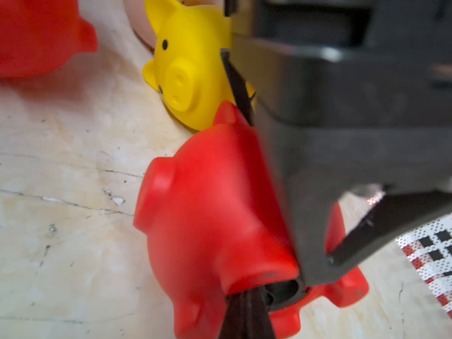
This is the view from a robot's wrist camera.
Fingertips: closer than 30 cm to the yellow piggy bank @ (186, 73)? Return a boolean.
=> true
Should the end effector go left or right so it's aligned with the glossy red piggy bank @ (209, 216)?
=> left
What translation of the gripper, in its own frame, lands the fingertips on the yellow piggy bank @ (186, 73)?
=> left: 46 mm / up: 86 mm / forward: 119 mm
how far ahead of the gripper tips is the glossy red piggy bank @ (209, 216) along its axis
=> about 6 mm
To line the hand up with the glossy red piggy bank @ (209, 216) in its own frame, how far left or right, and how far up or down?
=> left: 14 mm / up: 39 mm
